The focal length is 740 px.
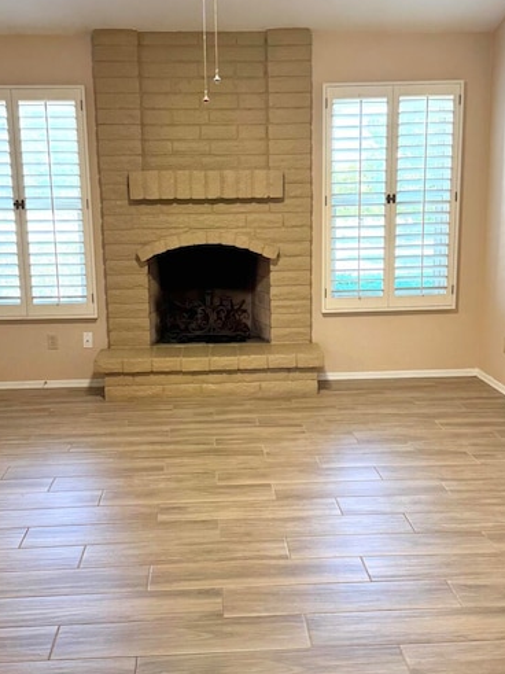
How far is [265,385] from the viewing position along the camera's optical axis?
17.4 feet

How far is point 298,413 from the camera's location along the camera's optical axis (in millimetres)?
4836

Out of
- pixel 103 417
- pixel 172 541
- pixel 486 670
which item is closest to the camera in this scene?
pixel 486 670

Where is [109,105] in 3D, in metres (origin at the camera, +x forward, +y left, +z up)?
(5.27, 1.03, 1.66)

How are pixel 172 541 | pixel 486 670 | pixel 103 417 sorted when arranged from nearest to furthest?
1. pixel 486 670
2. pixel 172 541
3. pixel 103 417

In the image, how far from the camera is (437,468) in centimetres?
378

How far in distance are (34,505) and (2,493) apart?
0.85 ft

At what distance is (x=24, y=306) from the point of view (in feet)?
18.0

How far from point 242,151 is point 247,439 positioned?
227 cm

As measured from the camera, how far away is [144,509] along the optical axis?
10.8 feet

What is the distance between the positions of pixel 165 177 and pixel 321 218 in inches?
46.9

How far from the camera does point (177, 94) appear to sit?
5.33 metres

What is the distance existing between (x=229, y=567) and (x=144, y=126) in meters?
3.61

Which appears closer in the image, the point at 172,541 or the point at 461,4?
the point at 172,541

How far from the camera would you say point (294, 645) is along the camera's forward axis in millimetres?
2271

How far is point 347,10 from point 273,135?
3.17 feet

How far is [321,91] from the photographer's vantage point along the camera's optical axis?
5.37 meters

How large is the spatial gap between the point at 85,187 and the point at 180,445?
87.3 inches

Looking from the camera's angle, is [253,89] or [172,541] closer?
[172,541]

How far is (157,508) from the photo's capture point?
10.9 ft

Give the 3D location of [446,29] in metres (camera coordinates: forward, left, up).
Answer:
(5.34, -1.40, 2.22)

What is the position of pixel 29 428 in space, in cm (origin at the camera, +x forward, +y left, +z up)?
(460, 140, -58)

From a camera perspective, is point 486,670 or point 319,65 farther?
point 319,65
